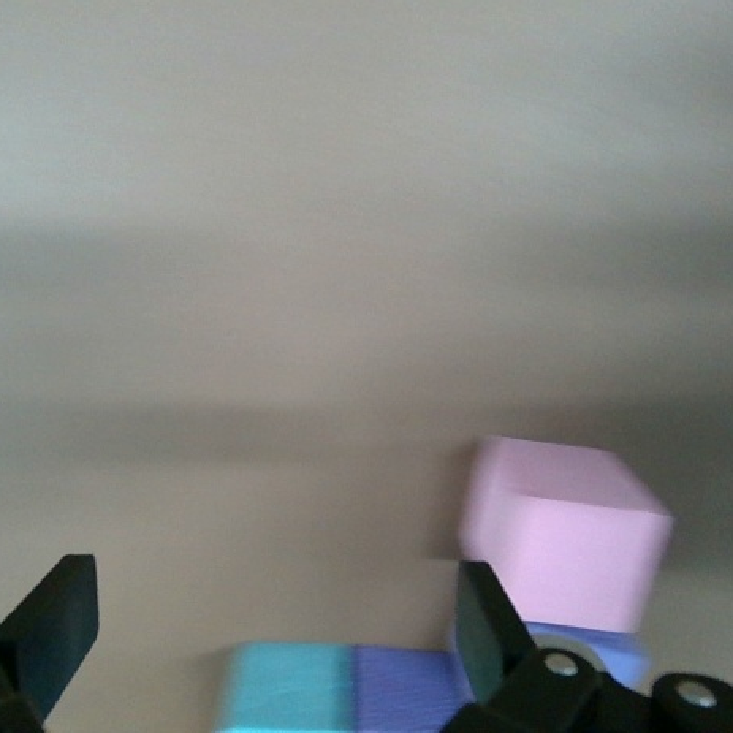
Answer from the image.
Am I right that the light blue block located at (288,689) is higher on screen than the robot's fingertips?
No.
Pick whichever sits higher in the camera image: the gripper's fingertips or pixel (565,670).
In the camera image, the gripper's fingertips appear higher than pixel (565,670).
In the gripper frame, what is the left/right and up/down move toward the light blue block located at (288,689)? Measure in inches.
Shift 0.2 in left and 4.9 in down.
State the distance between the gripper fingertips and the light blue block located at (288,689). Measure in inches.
Distance is 7.5 in.
